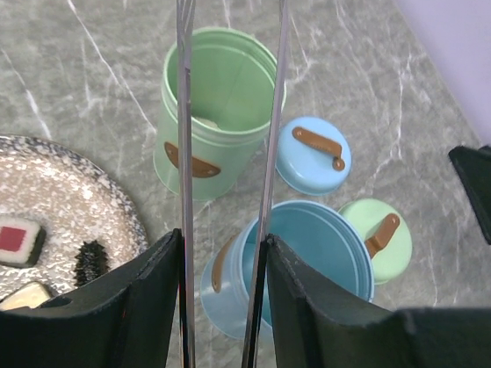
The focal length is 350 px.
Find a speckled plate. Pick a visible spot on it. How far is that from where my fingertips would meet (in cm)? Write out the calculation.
Where the fingertips would meet: at (224, 240), depth ≈ 14.9 cm
Speckled plate: at (29, 177), depth ≈ 35.3 cm
Forward = object depth - fingertip depth = 35.3 - 14.9 = 20.4 cm
Right of the fingertips ≈ -21.0 cm
Down from the fingertips ≈ -4.0 cm
Straight-line distance = √(forward² + right² + down²) = √(20.4² + (-21.0)² + (-4.0)²) = 29.5 cm
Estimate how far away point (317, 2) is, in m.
0.583
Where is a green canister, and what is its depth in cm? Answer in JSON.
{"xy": [234, 68], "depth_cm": 33.2}
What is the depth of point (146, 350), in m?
0.093
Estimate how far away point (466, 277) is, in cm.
47.6
